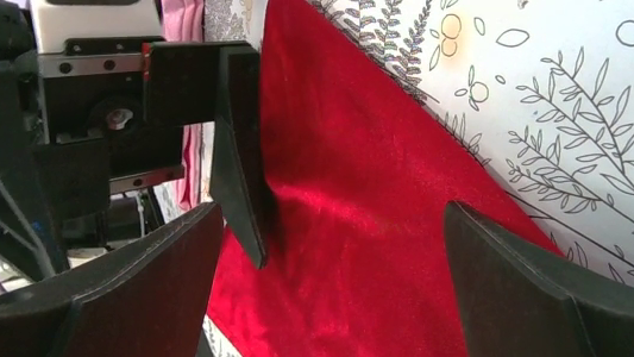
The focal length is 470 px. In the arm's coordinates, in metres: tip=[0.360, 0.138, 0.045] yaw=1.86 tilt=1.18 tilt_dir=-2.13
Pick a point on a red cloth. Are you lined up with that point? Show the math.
Red cloth: at (345, 326)
Where the gripper would land, going straight down: (418, 200)
Gap right in the picture ~ -0.046 m
Gap up in the picture ~ -0.068 m
Picture right, in the arm's axes = (cos(yaw), sin(yaw)) = (cos(1.86), sin(1.86)) = (-0.285, 0.958)
Picture up, in the arm's axes = (-sin(yaw), cos(yaw)) = (-0.958, -0.285)
Move = gap right * picture right + gap up * picture up = -0.046 * (-0.285, 0.958) + (-0.068) * (-0.958, -0.285) = (0.078, -0.025) m
Goal = tip + move = (0.360, 0.138) + (0.078, -0.025) = (0.438, 0.113) m
Distance to move = sqrt(0.078**2 + (-0.025)**2) = 0.082 m
Lined up (within 0.02 m)? 0.082 >= 0.02, so no
